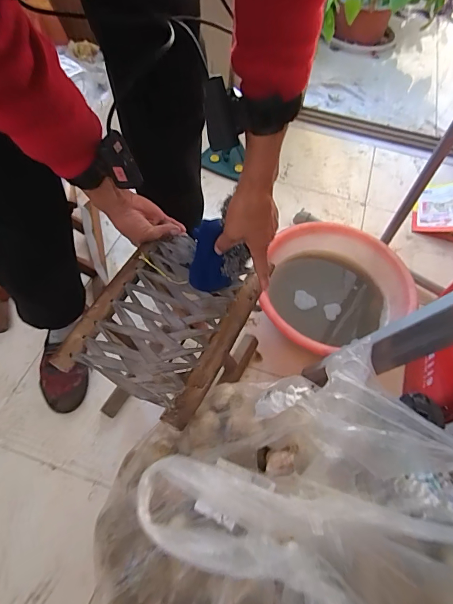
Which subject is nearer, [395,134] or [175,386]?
[175,386]

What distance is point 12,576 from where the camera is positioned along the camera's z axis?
0.575 meters

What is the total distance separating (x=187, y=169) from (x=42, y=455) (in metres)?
0.571

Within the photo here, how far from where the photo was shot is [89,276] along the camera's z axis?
837 millimetres

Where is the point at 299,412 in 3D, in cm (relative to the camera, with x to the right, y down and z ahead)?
(7.0, 10.5, 35.6)

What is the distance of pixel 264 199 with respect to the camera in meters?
0.440

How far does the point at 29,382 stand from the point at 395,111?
1.396 m

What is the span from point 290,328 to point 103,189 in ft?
1.370

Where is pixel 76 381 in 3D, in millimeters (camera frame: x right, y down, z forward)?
(-284, 151, 712)

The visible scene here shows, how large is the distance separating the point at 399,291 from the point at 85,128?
2.224 feet

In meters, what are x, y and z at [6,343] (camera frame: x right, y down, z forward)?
(-0.450, 0.085, 0.768)

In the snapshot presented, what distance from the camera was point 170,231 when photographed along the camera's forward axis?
0.587 metres

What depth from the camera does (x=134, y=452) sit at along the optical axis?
49.5 cm

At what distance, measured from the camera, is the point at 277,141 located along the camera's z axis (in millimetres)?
404

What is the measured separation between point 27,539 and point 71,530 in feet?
0.224

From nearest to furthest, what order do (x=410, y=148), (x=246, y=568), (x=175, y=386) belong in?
(x=246, y=568), (x=175, y=386), (x=410, y=148)

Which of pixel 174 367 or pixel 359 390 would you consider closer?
pixel 359 390

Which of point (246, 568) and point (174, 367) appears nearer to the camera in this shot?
point (246, 568)

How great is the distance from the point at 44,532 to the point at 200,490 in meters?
0.449

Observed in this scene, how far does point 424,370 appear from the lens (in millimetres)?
695

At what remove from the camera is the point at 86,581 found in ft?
1.887

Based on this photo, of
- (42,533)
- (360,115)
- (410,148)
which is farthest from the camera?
(360,115)

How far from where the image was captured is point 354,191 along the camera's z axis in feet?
3.552
